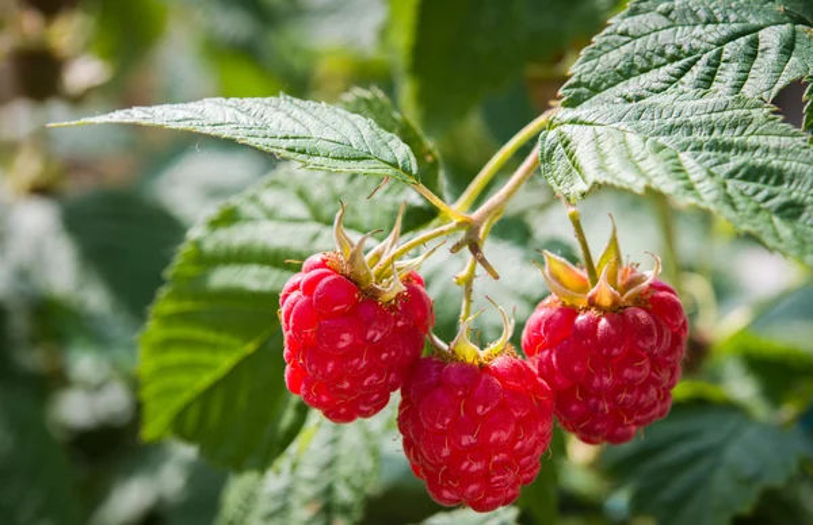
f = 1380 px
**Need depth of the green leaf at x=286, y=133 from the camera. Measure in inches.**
6.6in

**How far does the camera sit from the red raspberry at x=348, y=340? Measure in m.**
0.174m

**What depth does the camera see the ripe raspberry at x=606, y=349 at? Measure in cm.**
17.5cm

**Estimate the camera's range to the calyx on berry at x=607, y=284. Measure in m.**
0.176m

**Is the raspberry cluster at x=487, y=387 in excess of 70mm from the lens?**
Yes

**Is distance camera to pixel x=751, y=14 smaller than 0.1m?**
No

